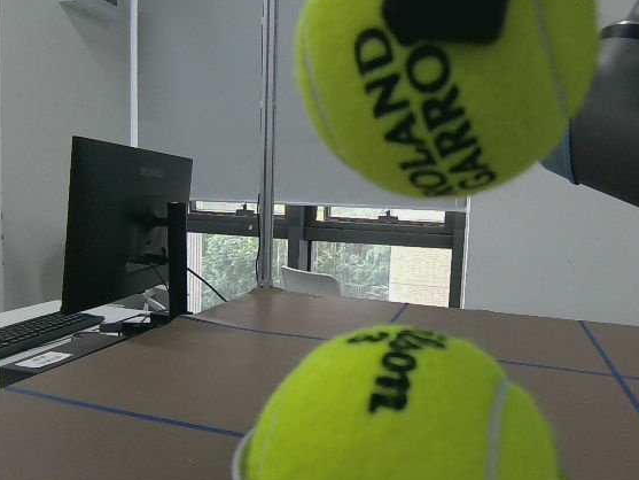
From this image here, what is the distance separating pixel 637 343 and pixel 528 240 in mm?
1360

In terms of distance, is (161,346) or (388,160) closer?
(388,160)

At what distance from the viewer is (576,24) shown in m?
0.117

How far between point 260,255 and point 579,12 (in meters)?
1.343

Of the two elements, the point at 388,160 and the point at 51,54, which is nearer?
the point at 388,160

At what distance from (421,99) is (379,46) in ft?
0.050

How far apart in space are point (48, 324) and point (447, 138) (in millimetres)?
1412

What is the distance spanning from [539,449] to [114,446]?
54.5cm

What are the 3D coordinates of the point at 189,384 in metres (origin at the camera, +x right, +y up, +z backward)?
(-0.178, -0.198, -0.736)

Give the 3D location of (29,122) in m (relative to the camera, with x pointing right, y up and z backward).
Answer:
(-1.186, 0.481, -2.220)

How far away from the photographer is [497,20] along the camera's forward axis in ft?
0.358

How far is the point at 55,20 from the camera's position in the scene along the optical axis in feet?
7.663

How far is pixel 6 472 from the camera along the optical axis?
500 millimetres

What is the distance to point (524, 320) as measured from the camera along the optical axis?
3.865 ft

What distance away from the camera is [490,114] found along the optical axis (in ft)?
0.400

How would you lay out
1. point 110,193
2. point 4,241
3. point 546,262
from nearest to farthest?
point 110,193
point 4,241
point 546,262

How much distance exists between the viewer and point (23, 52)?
7.186ft

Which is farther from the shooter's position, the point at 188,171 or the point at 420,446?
the point at 188,171

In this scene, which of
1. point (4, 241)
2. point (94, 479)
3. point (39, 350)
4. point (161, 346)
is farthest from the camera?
point (4, 241)

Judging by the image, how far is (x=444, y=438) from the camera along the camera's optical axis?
0.339ft

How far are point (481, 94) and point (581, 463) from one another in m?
0.562

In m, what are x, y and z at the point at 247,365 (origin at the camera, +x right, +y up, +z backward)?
(-0.111, -0.193, -0.819)

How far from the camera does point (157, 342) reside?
0.914 meters
